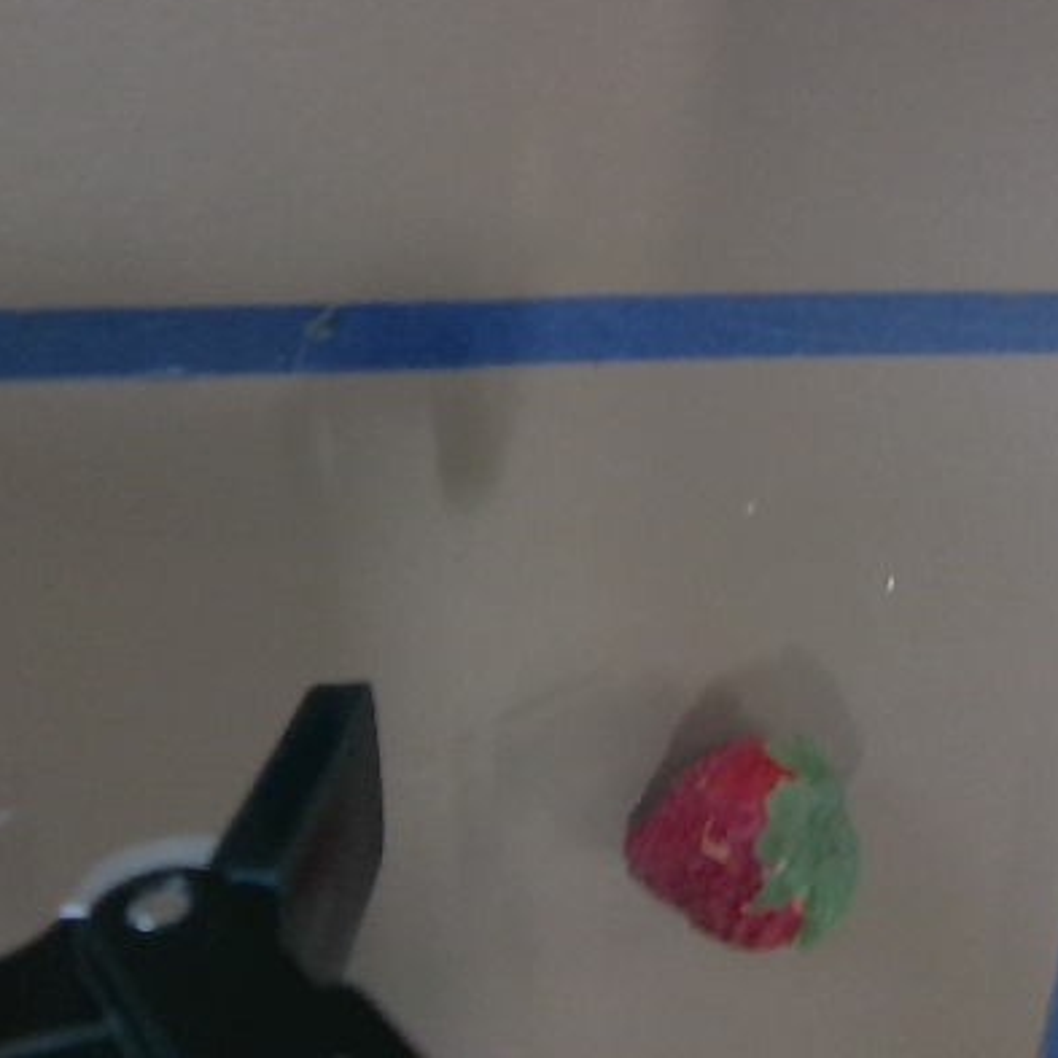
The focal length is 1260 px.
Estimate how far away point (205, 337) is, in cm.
16.8
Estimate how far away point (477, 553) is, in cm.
18.8
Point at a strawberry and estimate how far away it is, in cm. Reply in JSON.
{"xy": [744, 843], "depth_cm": 18.6}
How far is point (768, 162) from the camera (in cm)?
17.7
